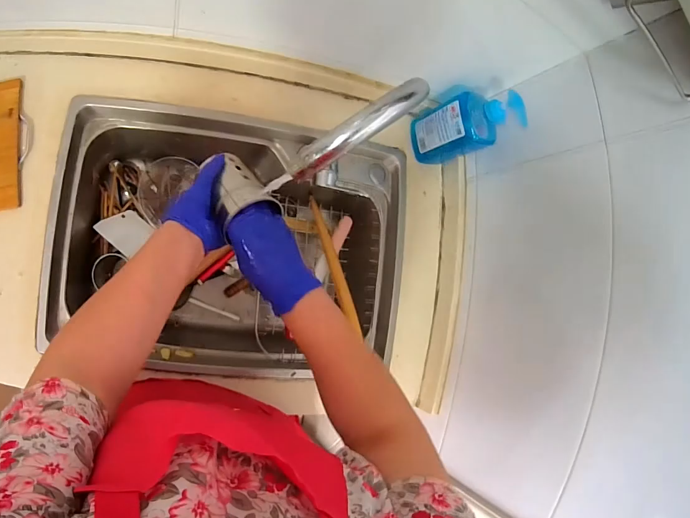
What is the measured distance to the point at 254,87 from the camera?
0.614 metres

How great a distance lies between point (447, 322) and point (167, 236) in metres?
0.544

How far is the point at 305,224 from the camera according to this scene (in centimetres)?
75.0

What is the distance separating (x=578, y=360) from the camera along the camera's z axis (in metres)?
0.472

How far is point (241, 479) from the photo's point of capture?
240mm

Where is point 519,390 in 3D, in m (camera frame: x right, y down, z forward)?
(0.297, 0.207, 0.555)

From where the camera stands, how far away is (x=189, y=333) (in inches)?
28.62

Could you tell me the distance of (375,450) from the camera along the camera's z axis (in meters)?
0.351

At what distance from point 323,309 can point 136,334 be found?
19.5 cm

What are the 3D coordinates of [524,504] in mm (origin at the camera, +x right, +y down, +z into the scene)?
(305, 360, 450)

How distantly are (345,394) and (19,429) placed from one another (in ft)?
0.985

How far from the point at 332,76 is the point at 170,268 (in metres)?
0.453

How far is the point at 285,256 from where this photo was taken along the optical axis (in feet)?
1.434

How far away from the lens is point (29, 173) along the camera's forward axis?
43.4cm

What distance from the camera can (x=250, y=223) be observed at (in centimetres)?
42.2

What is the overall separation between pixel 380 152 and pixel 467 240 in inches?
9.28

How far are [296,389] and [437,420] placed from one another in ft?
0.970

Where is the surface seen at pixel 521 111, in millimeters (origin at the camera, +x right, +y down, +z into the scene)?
(298, -222, 540)
